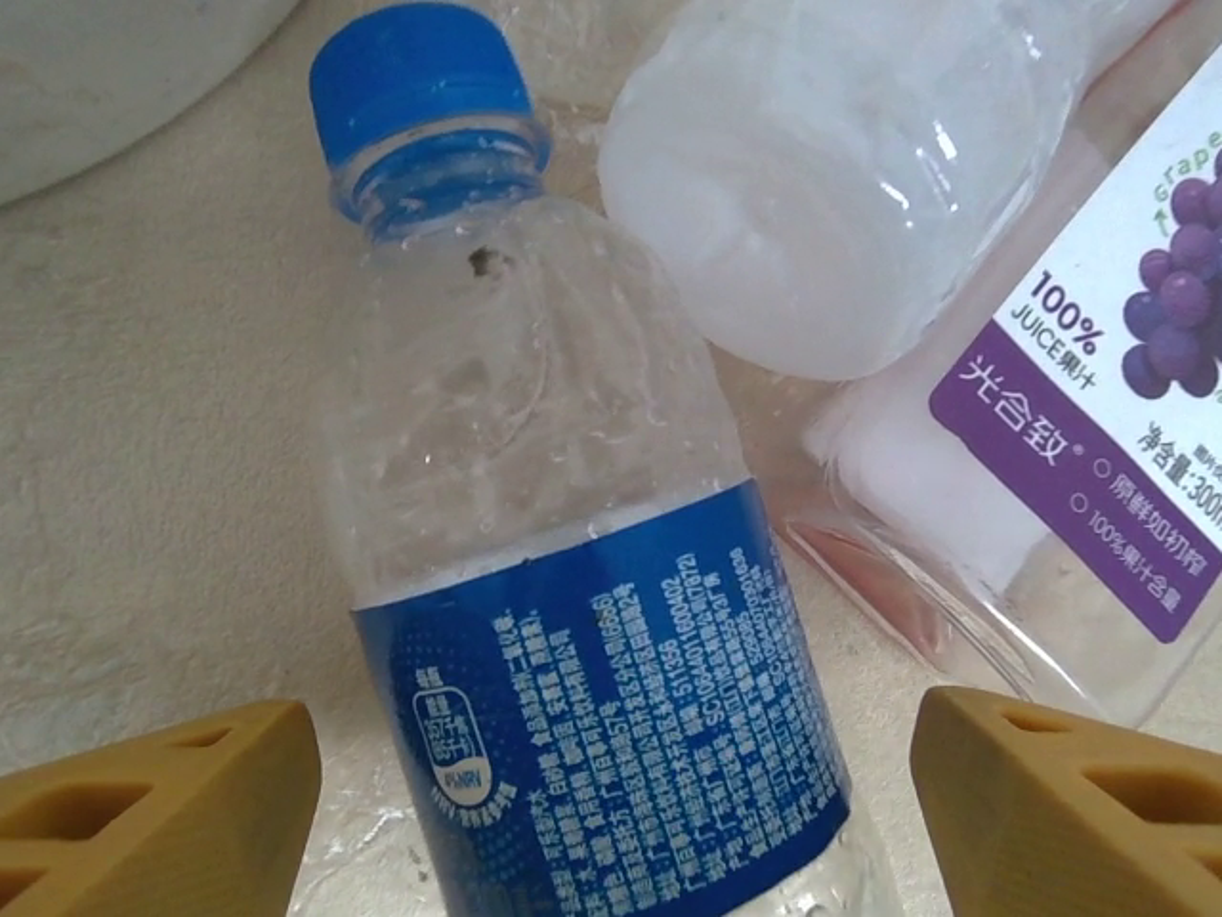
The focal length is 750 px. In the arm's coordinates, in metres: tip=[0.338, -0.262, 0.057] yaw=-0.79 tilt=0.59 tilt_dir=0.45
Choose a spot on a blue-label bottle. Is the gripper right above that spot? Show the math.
Blue-label bottle: at (573, 631)
Going straight down, the gripper lands at: (609, 725)
Error right in the image ≈ -0.007 m
Error up in the image ≈ 0.014 m
Image right, in the arm's axes = (cos(yaw), sin(yaw)) = (cos(-0.79), sin(-0.79)) = (0.704, -0.710)
Image up, in the arm's axes = (-sin(yaw), cos(yaw)) = (0.710, 0.704)
Move = error right × image right + error up × image up = -0.007 × (0.704, -0.710) + 0.014 × (0.710, 0.704) = (0.005, 0.015) m
Target = tip + move = (0.338, -0.262) + (0.005, 0.015) = (0.343, -0.247) m
Distance to move = √(0.005² + 0.015²) = 0.016 m
Lined up (within 0.02 m)? 0.016 < 0.02, so yes
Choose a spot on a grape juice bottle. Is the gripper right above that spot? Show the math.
Grape juice bottle: at (1070, 421)
Going straight down, the gripper lands at: (609, 725)
Error right in the image ≈ 0.066 m
Error up in the image ≈ 0.040 m
Image right, in the arm's axes = (cos(yaw), sin(yaw)) = (cos(-0.79), sin(-0.79)) = (0.704, -0.710)
Image up, in the arm's axes = (-sin(yaw), cos(yaw)) = (0.710, 0.704)
Move = error right × image right + error up × image up = 0.066 × (0.704, -0.710) + 0.040 × (0.710, 0.704) = (0.075, -0.019) m
Target = tip + move = (0.338, -0.262) + (0.075, -0.019) = (0.413, -0.281) m
Distance to move = √(0.075² + (-0.019)²) = 0.077 m
Lined up (within 0.02 m)? 0.077 ≥ 0.02, so no
